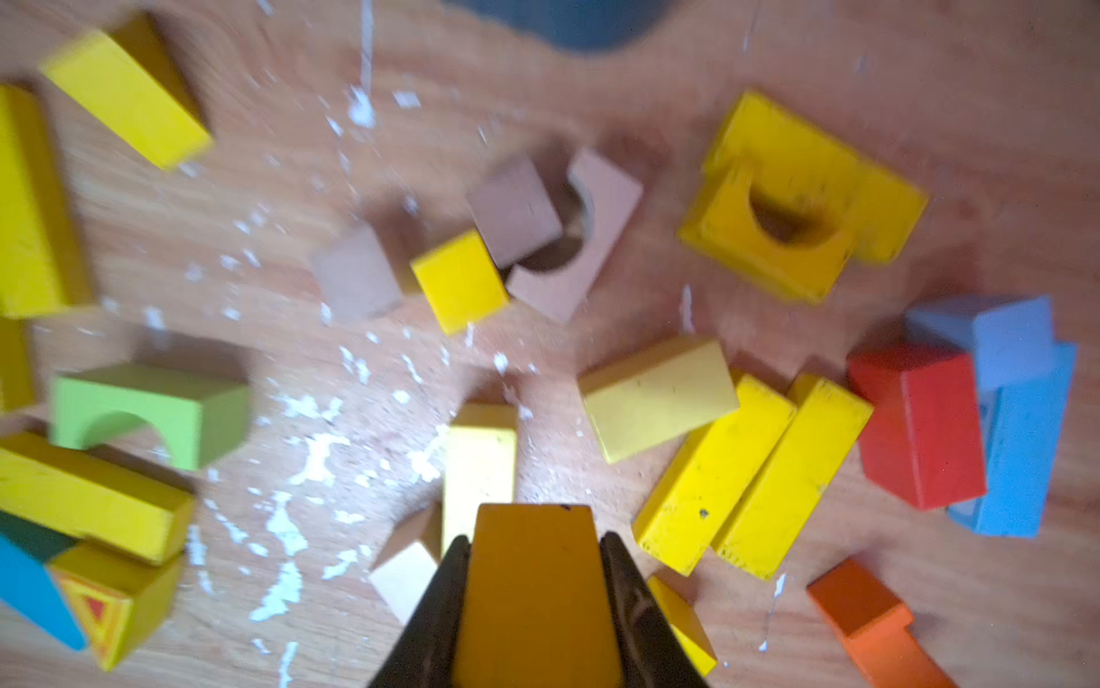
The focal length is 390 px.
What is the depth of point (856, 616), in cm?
17.9
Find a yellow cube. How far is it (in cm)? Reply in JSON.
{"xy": [116, 73], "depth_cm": 15.3}
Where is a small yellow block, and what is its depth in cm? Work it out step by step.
Pixel: (762, 528)
Opposite edges: (734, 564), (839, 387)
Size in the image = sqrt((839 - 734)**2 + (564 - 387)**2) = 206 px
Actual size ~ 9.2 cm
Depth = focal length * actual size / size in the image = 390 * 9.2 / 206 = 17.4 cm
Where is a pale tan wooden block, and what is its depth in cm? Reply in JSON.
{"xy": [552, 290], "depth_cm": 15.6}
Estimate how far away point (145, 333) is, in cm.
19.0
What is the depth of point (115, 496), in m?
0.182
